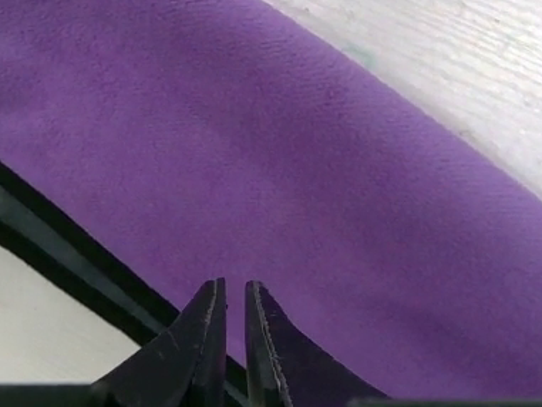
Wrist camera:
Of the two, the spot at (276, 291) and the spot at (319, 51), the farther is the spot at (276, 291).
Measured from the camera, the farther of the spot at (475, 125) and the spot at (78, 219) is the spot at (78, 219).
The spot at (144, 148) lies at roughly 226 millimetres from the camera.
In this image, the depth of the spot at (168, 383) is roughly 79 millimetres.
The segment joining the spot at (276, 291) and the spot at (168, 383) has a length of 145 millimetres.
Looking through the camera, the spot at (343, 292) is about 214 millimetres away.
A straight line from the spot at (78, 219) to the spot at (144, 148) would be 46 millimetres long.
